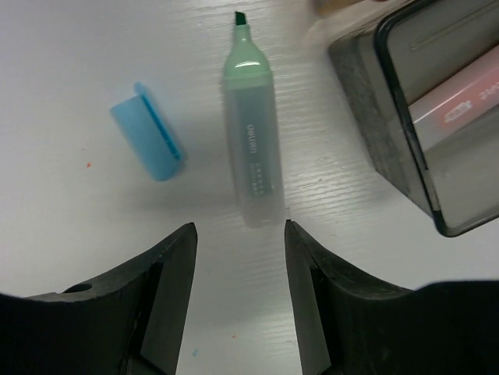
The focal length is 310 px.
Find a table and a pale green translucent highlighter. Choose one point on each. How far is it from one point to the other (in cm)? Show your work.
Table: at (78, 62), depth ≈ 14.3 cm
Pale green translucent highlighter: at (251, 141), depth ≈ 15.9 cm
Difference across the image ≈ 8.8 cm
Depth difference = 15.9 − 14.3 = 1.6 cm
Total distance = √(difference across the image² + depth difference²) = √(8.8² + 1.6²) = 8.9 cm
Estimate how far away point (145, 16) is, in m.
0.138
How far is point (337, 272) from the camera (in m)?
0.085
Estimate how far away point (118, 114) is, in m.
0.135
